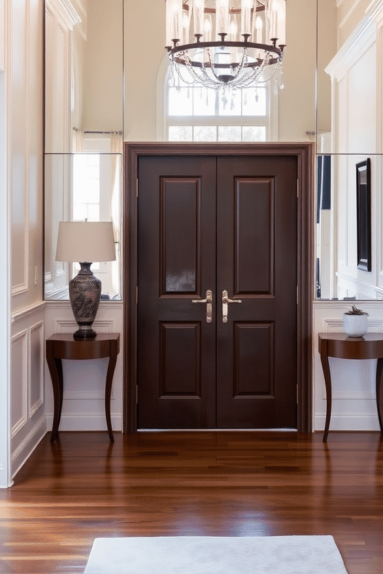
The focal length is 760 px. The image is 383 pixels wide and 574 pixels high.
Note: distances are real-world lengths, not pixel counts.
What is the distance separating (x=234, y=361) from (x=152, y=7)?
2778mm

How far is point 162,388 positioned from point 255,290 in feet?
3.46

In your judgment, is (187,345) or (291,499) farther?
(187,345)

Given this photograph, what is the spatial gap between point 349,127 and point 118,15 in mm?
1936

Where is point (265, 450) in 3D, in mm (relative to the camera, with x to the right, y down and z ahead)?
(523, 1142, 5406)

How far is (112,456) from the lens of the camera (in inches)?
208

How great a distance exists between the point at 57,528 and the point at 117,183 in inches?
105

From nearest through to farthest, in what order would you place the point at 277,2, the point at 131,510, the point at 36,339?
the point at 277,2, the point at 131,510, the point at 36,339

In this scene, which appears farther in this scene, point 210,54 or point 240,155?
point 240,155

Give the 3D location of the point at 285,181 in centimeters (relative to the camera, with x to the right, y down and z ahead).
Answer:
(73, -82, 583)

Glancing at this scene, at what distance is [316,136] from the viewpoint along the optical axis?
18.6ft

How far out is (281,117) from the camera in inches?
223

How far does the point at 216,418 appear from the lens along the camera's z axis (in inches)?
236

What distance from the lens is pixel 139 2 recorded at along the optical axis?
18.5 ft

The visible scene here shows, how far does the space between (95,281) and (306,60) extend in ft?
7.49

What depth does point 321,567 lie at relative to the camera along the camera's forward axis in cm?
349

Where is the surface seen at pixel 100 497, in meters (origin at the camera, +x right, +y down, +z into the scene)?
(-0.52, 1.20, 4.47)

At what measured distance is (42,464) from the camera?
5.11 m

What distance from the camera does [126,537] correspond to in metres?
3.89

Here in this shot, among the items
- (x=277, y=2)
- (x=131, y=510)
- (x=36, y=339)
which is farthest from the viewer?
(x=36, y=339)

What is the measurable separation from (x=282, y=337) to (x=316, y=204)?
1067 millimetres

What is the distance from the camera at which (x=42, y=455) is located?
5.31 m
